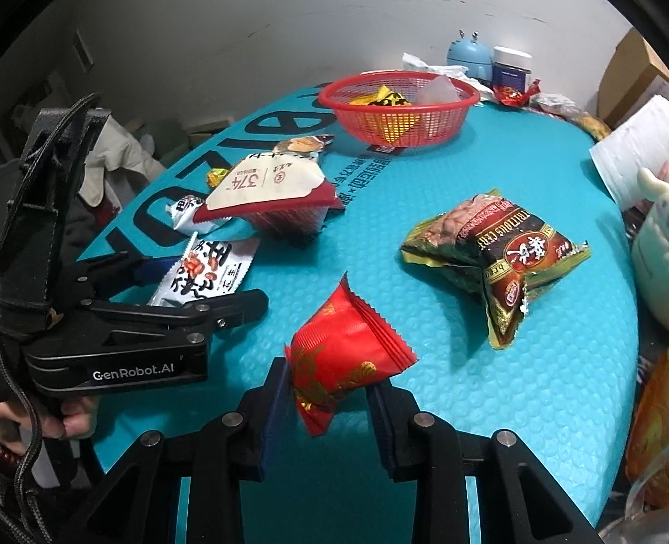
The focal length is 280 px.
How far away does point (431,179) sit from the point where this was shot? I need it in meters.
=> 0.224 m
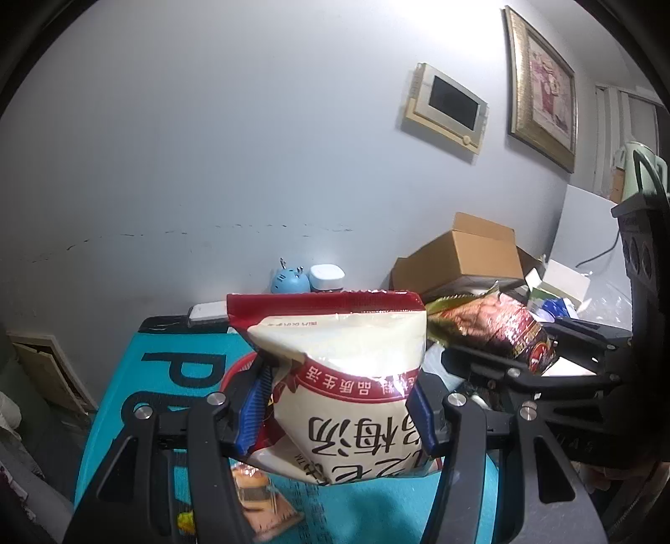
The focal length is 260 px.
How far away does point (233,344) sit from the point where this was shot? I need it in meters.
=> 0.452 m
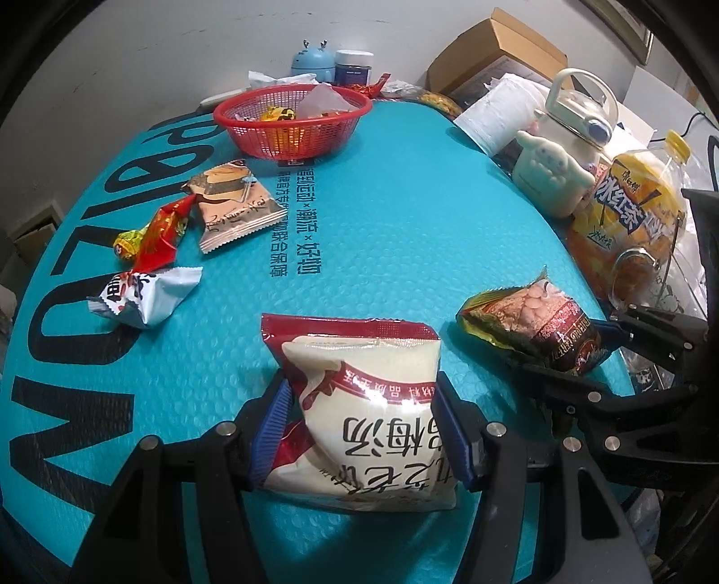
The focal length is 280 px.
How far away does point (253,239) sit from the point where this was shot? I need it in meters.
=> 0.191 m
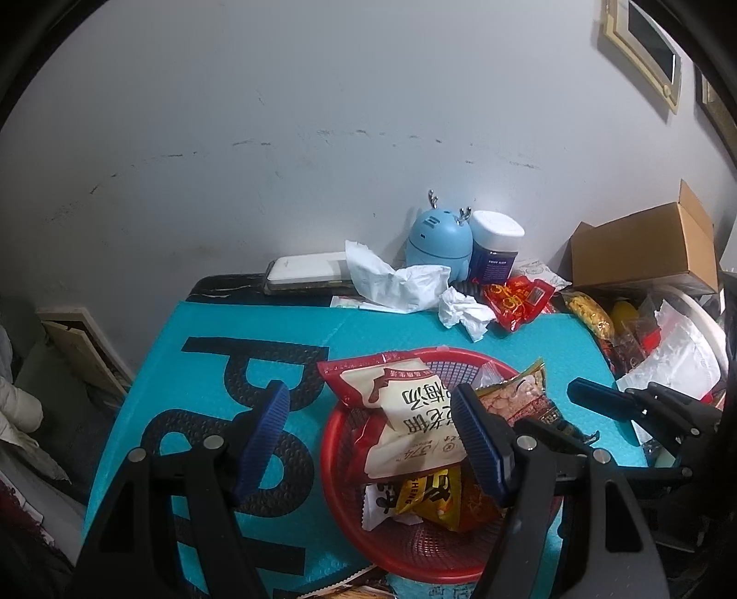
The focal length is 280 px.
How far away does point (474,437) sit from the point where this was shot? I need it in meters.
=> 0.085 m
